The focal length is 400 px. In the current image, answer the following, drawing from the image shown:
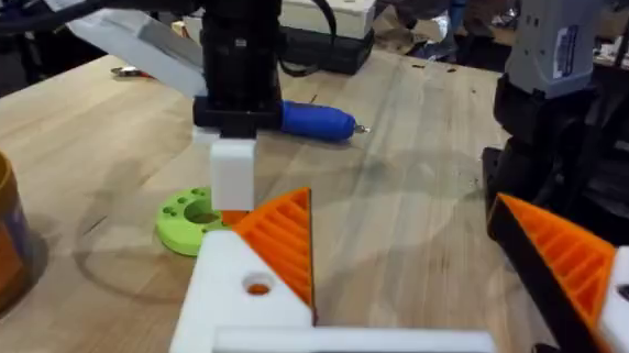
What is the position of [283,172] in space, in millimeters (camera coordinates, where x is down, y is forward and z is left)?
(-5, 500, 39)

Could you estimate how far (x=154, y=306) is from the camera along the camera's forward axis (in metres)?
0.32

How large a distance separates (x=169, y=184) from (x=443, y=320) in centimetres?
32.3

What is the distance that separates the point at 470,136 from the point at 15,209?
0.58 metres

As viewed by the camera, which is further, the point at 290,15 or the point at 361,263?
the point at 290,15

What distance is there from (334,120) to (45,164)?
35.9cm

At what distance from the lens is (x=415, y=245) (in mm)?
413

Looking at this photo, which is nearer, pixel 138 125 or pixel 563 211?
pixel 563 211

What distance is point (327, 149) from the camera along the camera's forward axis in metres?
0.56

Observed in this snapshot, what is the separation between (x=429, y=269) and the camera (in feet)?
1.27

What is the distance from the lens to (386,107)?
0.69 m

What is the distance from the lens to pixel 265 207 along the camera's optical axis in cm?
17.2

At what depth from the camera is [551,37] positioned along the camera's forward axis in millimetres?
360

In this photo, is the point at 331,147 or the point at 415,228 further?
the point at 331,147

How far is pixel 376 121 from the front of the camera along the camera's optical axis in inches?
25.25

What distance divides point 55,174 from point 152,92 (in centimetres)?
24.7

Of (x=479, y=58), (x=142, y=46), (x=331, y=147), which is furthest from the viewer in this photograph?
(x=479, y=58)

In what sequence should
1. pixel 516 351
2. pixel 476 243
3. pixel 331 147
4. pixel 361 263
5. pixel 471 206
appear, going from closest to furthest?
pixel 516 351 < pixel 361 263 < pixel 476 243 < pixel 471 206 < pixel 331 147

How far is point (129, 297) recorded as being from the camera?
328mm

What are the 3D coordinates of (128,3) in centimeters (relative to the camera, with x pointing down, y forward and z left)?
(-10.6, 24.6, 11.4)

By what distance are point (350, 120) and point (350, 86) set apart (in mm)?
226

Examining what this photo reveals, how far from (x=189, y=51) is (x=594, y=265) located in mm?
292

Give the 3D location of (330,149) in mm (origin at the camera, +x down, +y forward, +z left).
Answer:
(-38, 556, -22)
